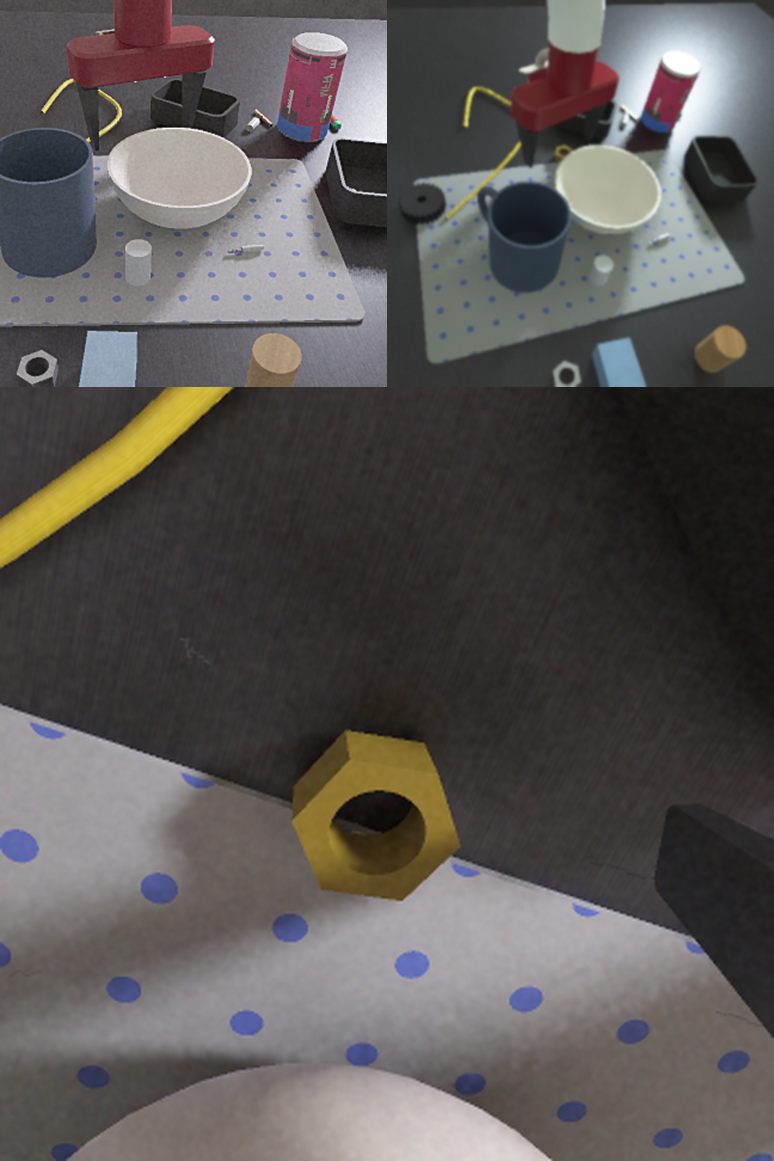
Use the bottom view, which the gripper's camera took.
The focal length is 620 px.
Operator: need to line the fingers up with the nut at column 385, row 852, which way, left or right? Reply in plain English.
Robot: Pretty sure it's right.
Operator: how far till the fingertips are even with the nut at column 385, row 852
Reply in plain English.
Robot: Roughly 14mm.
